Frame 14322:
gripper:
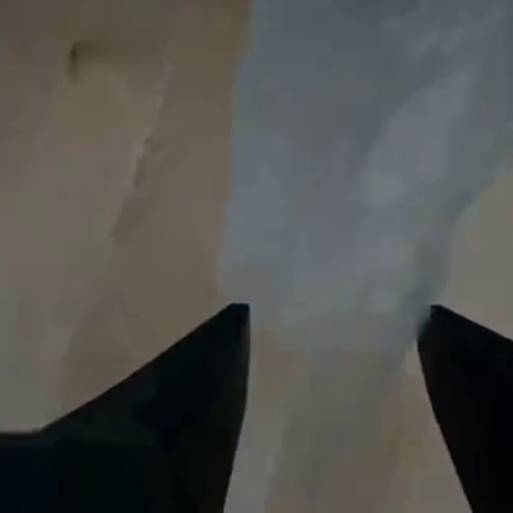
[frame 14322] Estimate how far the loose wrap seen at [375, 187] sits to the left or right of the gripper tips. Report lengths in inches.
1.0 inches to the right.
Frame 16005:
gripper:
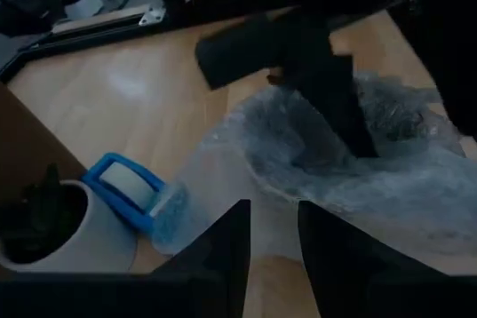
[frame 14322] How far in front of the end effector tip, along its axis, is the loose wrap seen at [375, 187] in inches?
4.0 inches.
